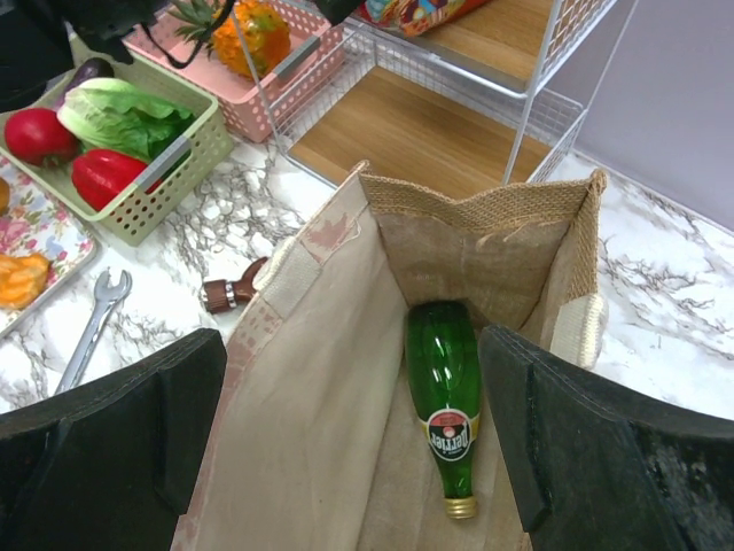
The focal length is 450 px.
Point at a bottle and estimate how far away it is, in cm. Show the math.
Pixel: (444, 402)
Opposite edges: (436, 302), (460, 518)
Span in pixels = sqrt((460 - 436)^2 + (518 - 302)^2) = 217 px
Actual span: about 18.7 cm
Distance from the camera = focal length * actual span / span in pixels = 450 * 18.7 / 217 = 38.8 cm
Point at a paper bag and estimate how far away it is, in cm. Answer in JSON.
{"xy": [310, 436], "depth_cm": 32.5}
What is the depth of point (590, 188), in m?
0.24
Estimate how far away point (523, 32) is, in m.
0.30
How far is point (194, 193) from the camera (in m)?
0.59
